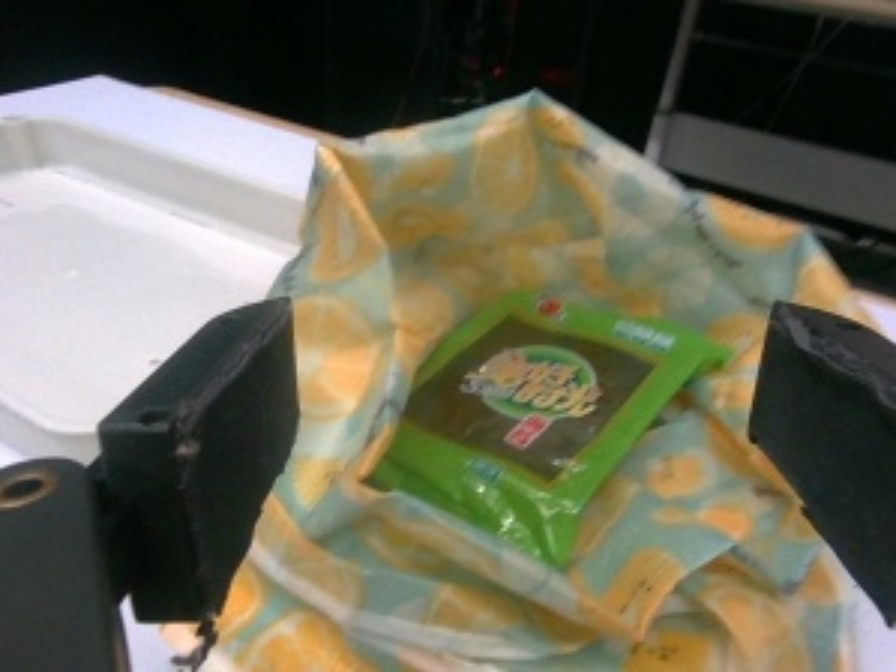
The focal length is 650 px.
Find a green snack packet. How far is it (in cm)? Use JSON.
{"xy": [546, 382], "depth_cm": 28.7}
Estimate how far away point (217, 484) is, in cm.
6.8
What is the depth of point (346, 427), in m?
0.201
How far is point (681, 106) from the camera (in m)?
1.729
